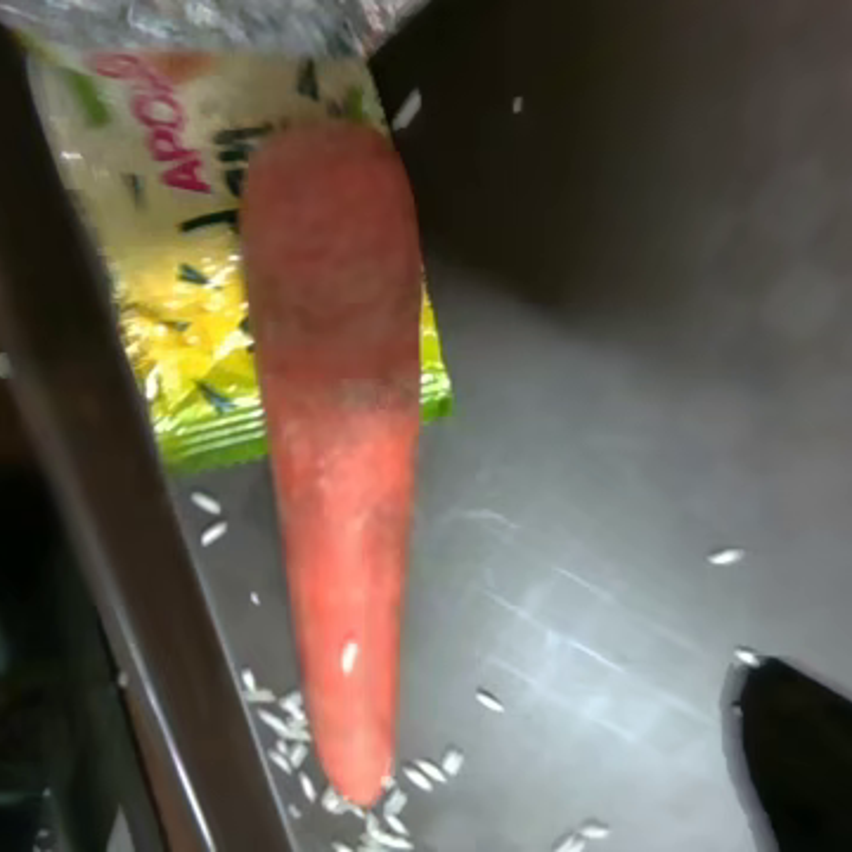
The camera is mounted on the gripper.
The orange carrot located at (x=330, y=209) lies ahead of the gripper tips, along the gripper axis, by 4 cm.
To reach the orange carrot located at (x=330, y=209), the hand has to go left.
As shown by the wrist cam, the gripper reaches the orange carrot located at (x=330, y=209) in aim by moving up.
